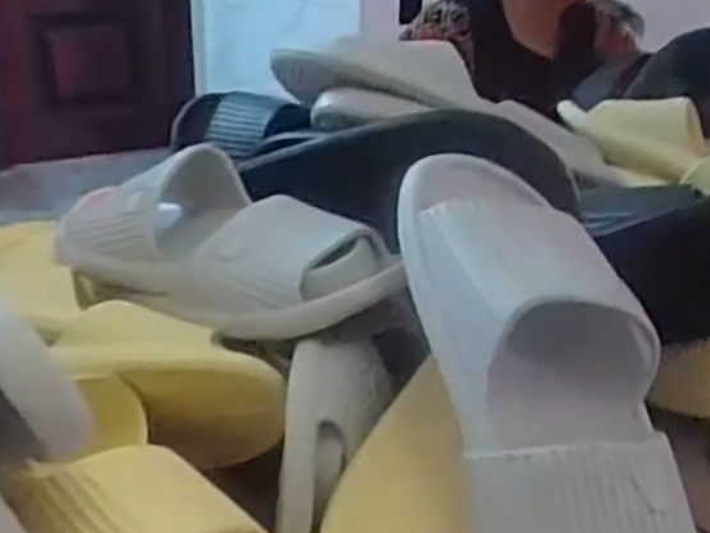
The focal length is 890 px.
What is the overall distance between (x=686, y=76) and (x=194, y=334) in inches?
28.65

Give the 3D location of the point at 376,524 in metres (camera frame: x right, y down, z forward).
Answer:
(0.011, 0.131, 0.455)

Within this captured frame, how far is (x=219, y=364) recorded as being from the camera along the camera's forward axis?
1.717 ft

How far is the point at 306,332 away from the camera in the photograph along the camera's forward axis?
53.3cm

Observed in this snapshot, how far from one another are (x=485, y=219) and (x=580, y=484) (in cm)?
14.3

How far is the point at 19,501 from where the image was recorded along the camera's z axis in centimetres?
43.3

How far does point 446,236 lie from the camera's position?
462mm

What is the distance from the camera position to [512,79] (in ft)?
5.122

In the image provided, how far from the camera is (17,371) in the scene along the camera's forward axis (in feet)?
1.218

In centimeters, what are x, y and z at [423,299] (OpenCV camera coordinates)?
(3.6, 1.7, 47.0)

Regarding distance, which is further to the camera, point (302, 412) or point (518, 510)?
point (302, 412)

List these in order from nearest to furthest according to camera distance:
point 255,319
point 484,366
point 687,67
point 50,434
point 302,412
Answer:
1. point 50,434
2. point 484,366
3. point 302,412
4. point 255,319
5. point 687,67

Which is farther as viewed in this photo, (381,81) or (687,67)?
(687,67)

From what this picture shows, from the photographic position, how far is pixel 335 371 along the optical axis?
1.673 ft

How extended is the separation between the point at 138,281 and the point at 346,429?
19.3cm

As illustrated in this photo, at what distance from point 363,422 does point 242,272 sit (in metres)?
0.121

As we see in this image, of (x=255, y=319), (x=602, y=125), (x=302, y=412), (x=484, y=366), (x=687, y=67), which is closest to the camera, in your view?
(x=484, y=366)

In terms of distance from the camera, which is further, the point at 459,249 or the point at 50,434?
the point at 459,249

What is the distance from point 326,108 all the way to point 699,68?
1.765 feet

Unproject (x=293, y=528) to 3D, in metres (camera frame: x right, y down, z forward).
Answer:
(-0.031, 0.135, 0.463)

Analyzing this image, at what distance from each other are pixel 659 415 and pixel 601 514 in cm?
26.8

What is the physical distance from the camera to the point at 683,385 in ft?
1.999

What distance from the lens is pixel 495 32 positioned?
1.552m
